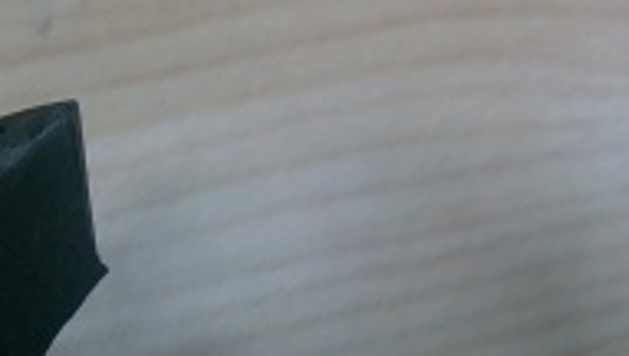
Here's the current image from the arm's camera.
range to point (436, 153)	13.4 centimeters.
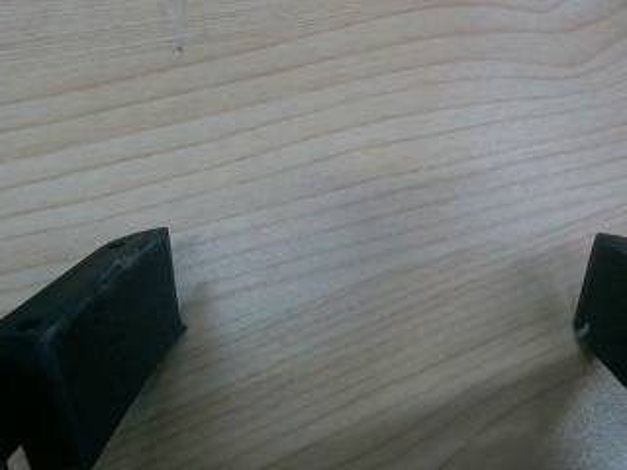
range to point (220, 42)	13.6 centimeters.
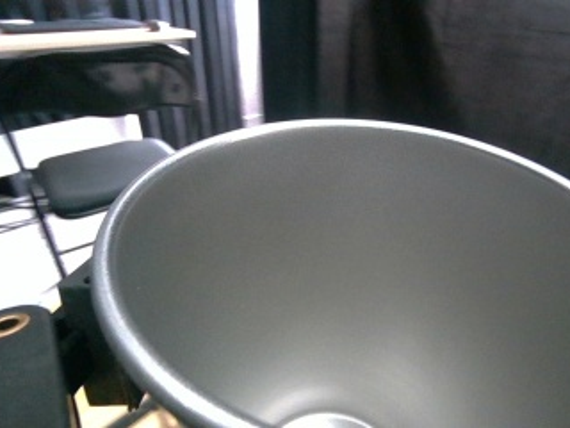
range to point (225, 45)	211.6 centimeters.
